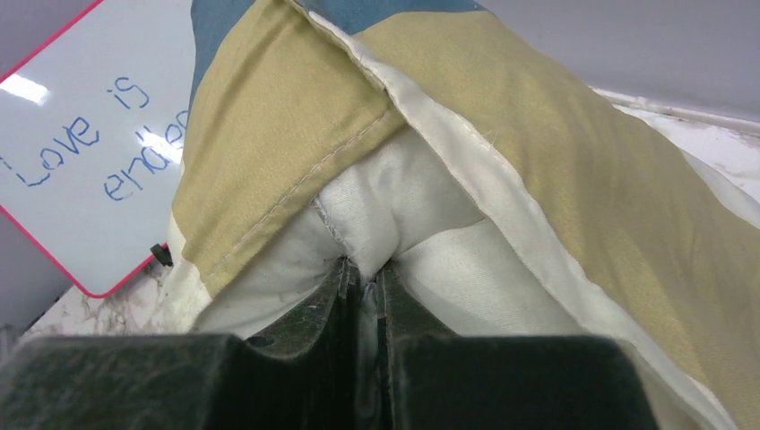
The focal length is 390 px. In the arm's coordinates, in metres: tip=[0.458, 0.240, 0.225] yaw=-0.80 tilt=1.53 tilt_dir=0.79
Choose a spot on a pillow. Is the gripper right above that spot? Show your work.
Pillow: at (397, 139)
Spot straight below the gripper: (368, 266)
Offset right in the picture ≈ 0.028 m
Offset up in the picture ≈ 0.016 m
Picture right, in the arm's axes = (cos(yaw), sin(yaw)) = (cos(-0.80), sin(-0.80)) = (0.697, -0.717)
Picture up, in the arm's axes = (-sin(yaw), cos(yaw)) = (0.717, 0.697)
Move = offset right × picture right + offset up × picture up = 0.028 × (0.697, -0.717) + 0.016 × (0.717, 0.697) = (0.031, -0.009) m
Target = tip + move = (0.458, 0.240) + (0.031, -0.009) = (0.489, 0.231) m
Length of the move = √(0.031² + (-0.009)²) = 0.032 m
Lined up (within 0.02 m)? 0.032 ≥ 0.02, so no
